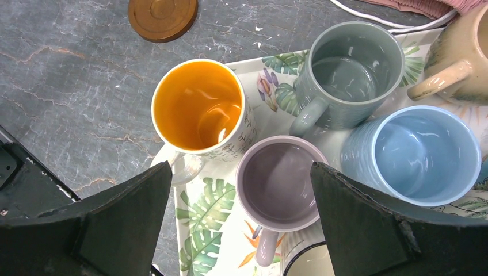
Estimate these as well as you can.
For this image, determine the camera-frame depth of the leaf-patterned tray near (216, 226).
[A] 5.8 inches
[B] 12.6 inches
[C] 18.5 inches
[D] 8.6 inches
[B] 12.6 inches
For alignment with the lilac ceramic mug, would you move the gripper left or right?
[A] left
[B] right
[B] right
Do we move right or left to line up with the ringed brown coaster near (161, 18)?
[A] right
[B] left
[B] left
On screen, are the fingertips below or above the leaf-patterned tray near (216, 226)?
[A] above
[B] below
[A] above
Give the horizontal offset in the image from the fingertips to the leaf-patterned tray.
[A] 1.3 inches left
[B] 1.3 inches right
[A] 1.3 inches left
